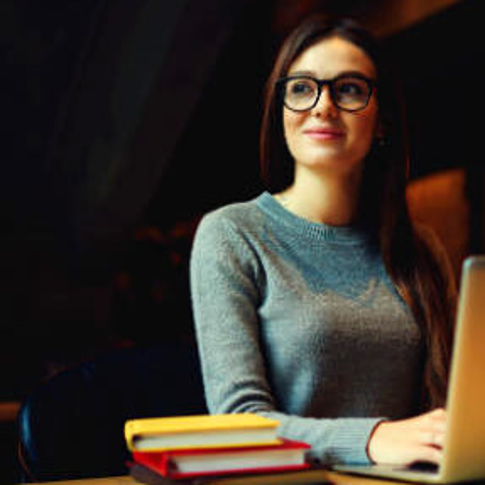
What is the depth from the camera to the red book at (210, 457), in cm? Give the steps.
Opposite edges: (134, 462), (309, 450)
Real size parallel to the image plane ≈ 19.2 cm
Size in the image = √((309 − 134)² + (462 − 450)²) = 175 px
Focal length ≈ 870 px
Depth = focal length × real size ÷ size in the image = 870 × 19.2 ÷ 175 = 95.5 cm
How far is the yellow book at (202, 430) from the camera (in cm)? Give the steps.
Opposite edges: (124, 436), (279, 427)
Real size parallel to the image plane ≈ 17.0 cm
Size in the image = √((279 − 124)² + (436 − 427)²) = 155 px
Depth = focal length × real size ÷ size in the image = 870 × 17.0 ÷ 155 = 95.4 cm
